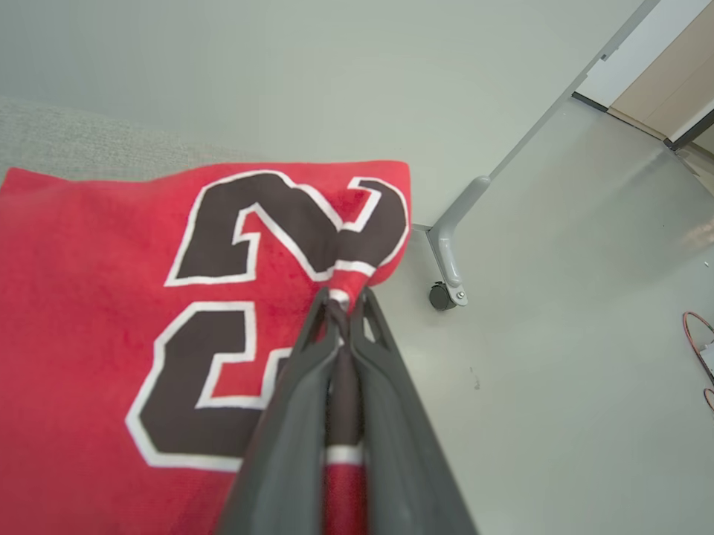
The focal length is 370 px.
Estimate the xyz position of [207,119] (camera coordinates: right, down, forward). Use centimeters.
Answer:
(-22.2, -22.2, 52.9)

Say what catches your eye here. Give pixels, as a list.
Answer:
- red garment [41, 334]

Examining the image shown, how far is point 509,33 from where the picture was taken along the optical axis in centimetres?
52.9

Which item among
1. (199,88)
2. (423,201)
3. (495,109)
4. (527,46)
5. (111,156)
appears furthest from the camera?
(423,201)

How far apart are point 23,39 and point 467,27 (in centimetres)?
56.5

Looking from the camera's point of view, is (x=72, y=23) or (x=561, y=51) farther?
(x=561, y=51)

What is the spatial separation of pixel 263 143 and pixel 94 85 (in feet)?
0.786

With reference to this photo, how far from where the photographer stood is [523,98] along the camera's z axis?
62.4 cm

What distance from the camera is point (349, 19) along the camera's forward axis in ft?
1.531

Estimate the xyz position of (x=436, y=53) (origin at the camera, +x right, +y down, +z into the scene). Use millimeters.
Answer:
(114, -307, 530)

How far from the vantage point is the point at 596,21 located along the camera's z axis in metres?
0.538

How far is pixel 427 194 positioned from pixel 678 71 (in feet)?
10.811

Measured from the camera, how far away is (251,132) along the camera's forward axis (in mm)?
564

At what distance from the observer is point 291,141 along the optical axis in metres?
0.595

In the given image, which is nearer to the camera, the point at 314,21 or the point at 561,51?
the point at 314,21

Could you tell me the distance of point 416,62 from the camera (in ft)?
1.752

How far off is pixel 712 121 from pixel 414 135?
382.2cm

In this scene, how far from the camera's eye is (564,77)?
606mm
